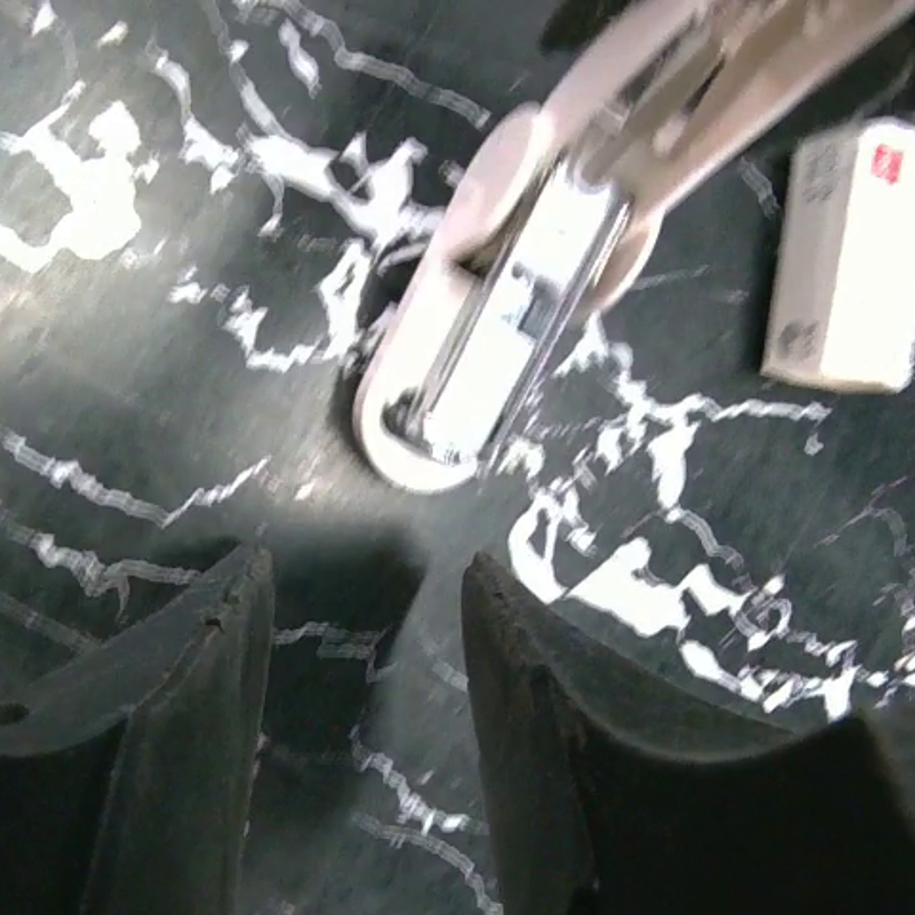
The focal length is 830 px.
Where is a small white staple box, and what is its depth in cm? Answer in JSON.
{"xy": [864, 201], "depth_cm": 17.3}
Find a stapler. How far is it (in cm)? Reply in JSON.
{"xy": [691, 75], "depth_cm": 11.6}
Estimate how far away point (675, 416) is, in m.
0.184
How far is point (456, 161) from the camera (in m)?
0.160
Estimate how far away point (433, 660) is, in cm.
16.6
